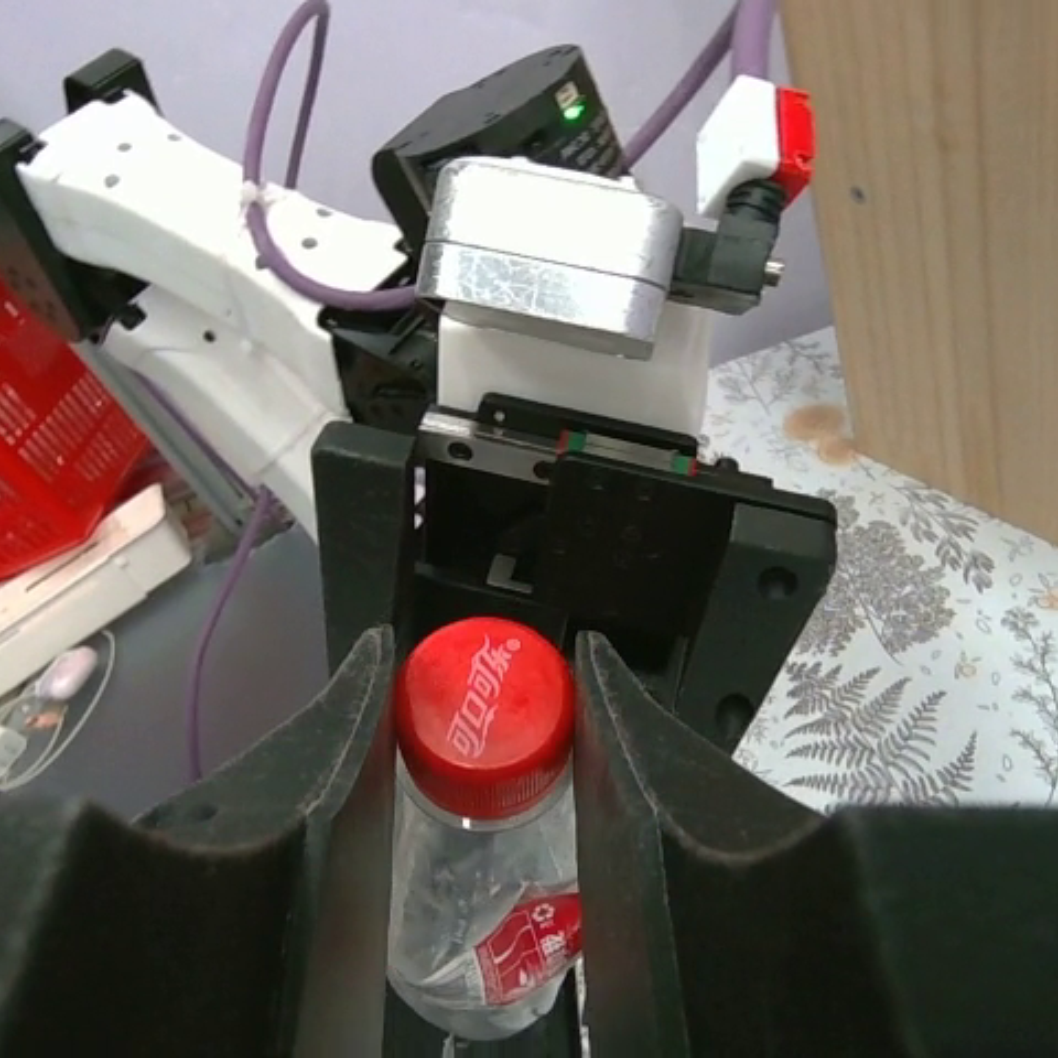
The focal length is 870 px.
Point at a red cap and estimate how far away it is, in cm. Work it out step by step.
Position in the image: (486, 695)
Edges: (484, 618), (484, 818)
Size in pixels = 818 - 618 = 200 px
Physical size: about 3.1 cm
Depth = focal length * physical size / size in pixels = 870 * 3.1 / 200 = 13.5 cm
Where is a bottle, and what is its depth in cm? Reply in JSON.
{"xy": [486, 902], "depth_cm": 16.9}
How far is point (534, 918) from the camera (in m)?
0.175
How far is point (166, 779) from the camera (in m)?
0.676
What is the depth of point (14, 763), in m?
0.767
